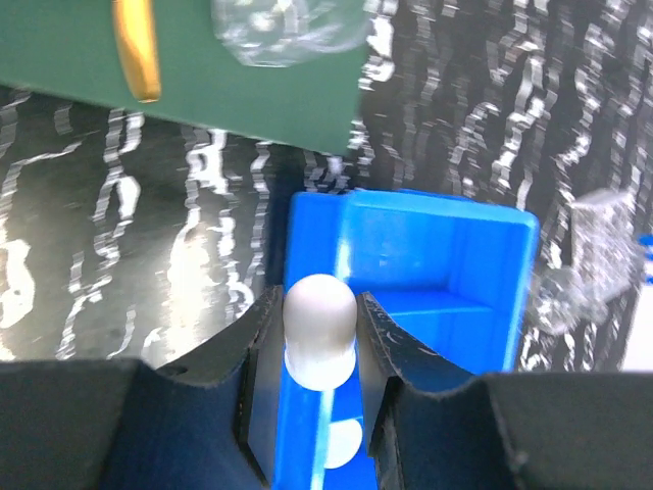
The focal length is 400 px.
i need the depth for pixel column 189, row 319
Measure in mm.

298 mm

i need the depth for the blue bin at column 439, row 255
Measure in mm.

406 mm

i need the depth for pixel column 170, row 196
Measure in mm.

277 mm

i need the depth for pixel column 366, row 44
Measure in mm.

330 mm

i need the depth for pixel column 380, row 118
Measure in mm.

349 mm

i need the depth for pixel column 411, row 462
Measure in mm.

63 mm

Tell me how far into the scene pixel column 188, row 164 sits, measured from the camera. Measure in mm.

279 mm

